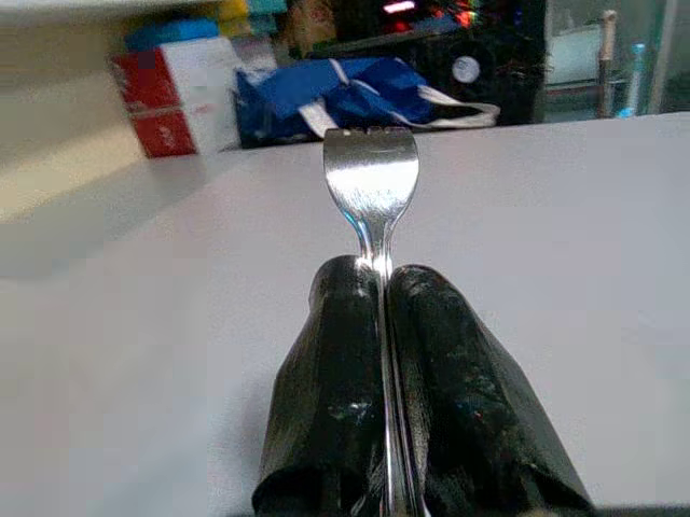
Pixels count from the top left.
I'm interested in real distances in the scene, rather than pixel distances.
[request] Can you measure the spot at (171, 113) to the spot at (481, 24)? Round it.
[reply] about 65 centimeters
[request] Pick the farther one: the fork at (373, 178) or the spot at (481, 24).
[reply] the spot at (481, 24)
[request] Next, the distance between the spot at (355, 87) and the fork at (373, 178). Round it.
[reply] about 69 centimeters
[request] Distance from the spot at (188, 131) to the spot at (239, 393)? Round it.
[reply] about 72 centimeters
